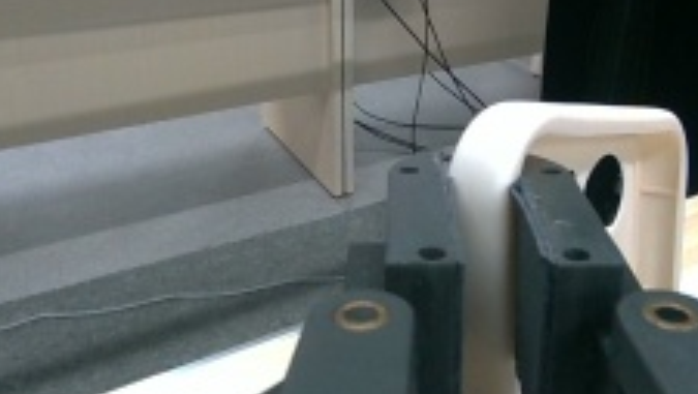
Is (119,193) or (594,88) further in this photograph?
(119,193)

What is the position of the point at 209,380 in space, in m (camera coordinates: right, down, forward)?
(-0.090, 0.119, 0.459)

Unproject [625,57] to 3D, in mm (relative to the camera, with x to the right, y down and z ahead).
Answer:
(586, -296, 1360)

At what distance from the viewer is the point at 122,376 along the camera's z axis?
135.1cm

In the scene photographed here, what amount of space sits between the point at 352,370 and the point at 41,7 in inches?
57.67

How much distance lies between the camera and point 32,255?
1.683 meters

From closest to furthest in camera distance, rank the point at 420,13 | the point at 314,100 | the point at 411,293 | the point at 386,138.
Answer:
the point at 411,293 < the point at 420,13 < the point at 314,100 < the point at 386,138

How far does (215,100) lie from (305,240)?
405 millimetres

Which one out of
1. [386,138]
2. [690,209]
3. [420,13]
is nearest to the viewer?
[690,209]

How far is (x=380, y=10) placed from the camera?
164.0 centimetres

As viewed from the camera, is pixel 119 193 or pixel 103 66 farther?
pixel 119 193

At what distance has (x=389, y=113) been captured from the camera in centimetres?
216.5

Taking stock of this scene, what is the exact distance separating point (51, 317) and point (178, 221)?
40.4 centimetres

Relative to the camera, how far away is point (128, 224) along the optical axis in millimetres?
1796

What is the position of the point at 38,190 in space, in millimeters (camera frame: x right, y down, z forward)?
(-849, -20, 1949)

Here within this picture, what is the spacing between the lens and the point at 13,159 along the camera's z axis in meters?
2.103

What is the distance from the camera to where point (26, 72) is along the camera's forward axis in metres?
1.397

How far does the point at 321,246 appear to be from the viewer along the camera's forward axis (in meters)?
1.680

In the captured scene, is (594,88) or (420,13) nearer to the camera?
(594,88)

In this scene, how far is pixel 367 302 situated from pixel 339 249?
1.598 meters

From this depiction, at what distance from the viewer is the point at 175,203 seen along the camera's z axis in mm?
1879

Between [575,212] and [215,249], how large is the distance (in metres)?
1.640

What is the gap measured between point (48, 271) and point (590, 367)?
1719mm
